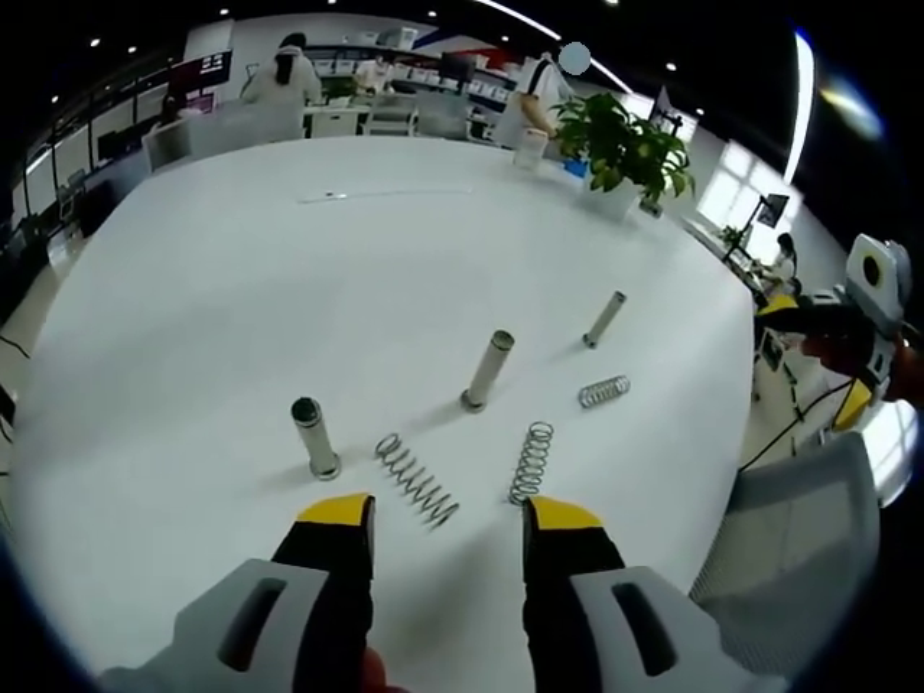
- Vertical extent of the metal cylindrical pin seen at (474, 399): 0.058 meters
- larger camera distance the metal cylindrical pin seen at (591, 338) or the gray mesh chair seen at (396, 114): the gray mesh chair
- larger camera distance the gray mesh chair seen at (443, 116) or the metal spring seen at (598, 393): the gray mesh chair
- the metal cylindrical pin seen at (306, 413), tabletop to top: 0.059 meters
